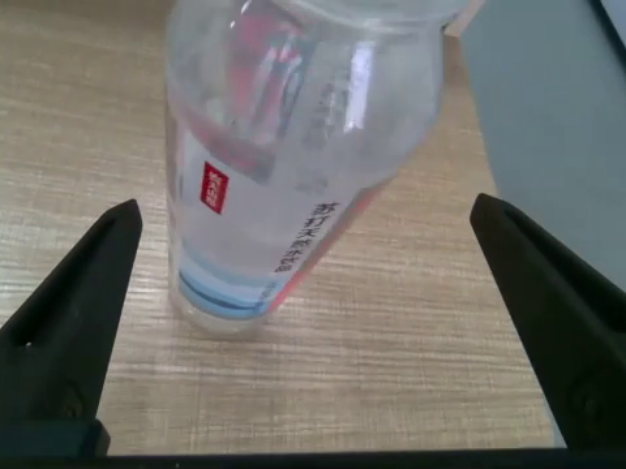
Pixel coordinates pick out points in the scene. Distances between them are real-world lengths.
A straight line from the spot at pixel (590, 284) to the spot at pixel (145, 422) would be 18 cm long.
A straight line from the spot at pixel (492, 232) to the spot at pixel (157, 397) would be 17 cm long.
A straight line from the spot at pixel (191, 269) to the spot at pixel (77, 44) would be 21 cm long.
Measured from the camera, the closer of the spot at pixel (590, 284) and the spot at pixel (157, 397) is the spot at pixel (590, 284).
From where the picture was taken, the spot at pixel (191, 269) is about 14 cm away.
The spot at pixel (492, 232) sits 12 cm from the camera.
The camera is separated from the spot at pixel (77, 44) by 26 cm.
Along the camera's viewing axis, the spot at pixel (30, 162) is 22 cm out.
